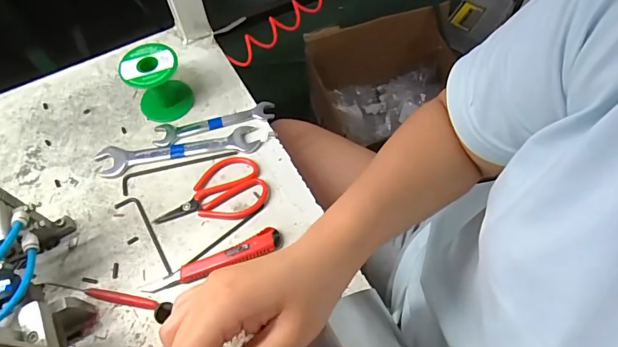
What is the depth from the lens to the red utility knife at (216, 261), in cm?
44.9
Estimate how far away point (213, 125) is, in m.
0.54
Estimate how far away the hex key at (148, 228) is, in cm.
47.6
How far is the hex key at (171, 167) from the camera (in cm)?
51.6
